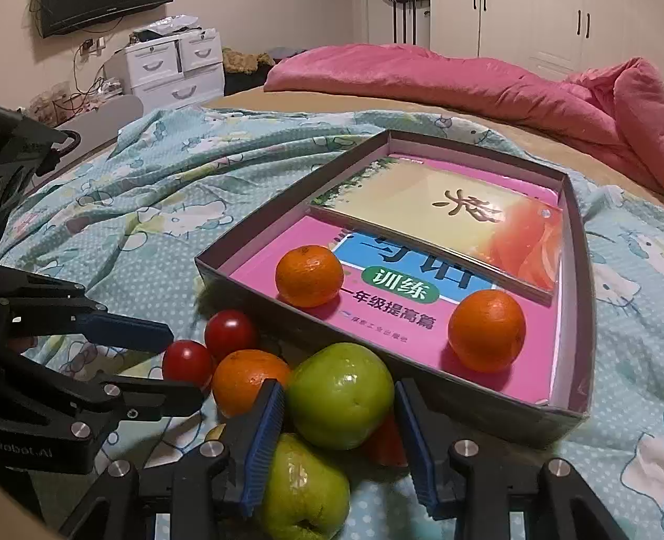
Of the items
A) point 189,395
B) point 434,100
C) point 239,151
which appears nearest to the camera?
point 189,395

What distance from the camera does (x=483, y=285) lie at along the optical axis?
0.195 metres

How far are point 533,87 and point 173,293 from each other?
0.757 metres

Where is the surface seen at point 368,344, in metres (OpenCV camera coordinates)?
(0.015, 0.030, 0.129)

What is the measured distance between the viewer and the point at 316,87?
77.7 centimetres

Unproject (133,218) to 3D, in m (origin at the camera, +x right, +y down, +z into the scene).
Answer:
(-0.196, -0.056, 0.272)

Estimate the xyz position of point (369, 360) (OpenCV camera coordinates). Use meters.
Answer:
(0.013, 0.032, 0.110)

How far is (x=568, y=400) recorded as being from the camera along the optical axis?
0.112 m

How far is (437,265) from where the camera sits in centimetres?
21.2

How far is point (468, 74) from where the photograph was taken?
2.024 feet

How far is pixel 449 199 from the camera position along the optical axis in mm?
264

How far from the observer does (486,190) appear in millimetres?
279

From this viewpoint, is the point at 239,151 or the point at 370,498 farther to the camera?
the point at 239,151

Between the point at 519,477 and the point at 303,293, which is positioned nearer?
the point at 519,477

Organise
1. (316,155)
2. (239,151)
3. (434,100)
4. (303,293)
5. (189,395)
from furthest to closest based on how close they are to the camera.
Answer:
(434,100) > (239,151) > (316,155) > (303,293) > (189,395)

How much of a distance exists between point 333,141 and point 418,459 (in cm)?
38.6

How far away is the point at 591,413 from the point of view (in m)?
0.119

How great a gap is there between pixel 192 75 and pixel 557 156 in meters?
1.652

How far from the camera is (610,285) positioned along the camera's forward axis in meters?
0.184

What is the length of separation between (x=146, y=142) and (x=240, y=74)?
136.9 cm

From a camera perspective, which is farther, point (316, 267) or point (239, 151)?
point (239, 151)

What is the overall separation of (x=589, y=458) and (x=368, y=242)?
0.204 m

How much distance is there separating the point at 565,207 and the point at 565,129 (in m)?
0.434
